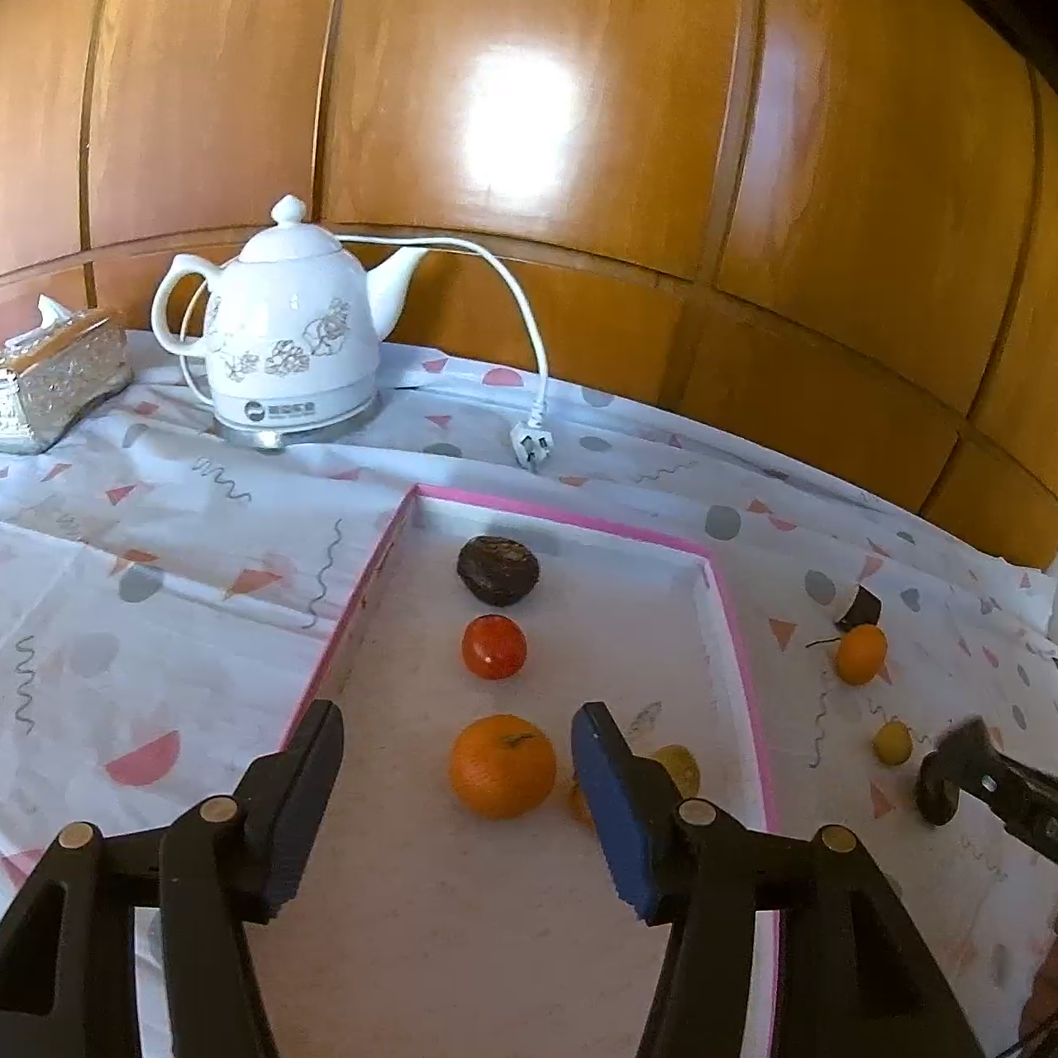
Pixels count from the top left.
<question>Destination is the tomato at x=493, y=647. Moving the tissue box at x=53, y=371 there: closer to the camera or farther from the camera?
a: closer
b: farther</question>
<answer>a</answer>
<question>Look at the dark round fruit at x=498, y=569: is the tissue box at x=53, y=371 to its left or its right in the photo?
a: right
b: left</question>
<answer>b</answer>
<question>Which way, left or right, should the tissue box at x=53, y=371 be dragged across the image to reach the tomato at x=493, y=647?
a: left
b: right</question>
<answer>b</answer>
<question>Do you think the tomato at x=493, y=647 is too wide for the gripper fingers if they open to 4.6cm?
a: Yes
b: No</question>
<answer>b</answer>
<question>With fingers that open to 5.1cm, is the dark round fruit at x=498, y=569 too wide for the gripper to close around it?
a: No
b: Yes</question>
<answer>a</answer>
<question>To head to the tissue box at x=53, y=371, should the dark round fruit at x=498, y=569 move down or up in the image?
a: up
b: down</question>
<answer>a</answer>
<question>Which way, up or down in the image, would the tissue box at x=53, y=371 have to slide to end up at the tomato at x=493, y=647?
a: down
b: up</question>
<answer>a</answer>
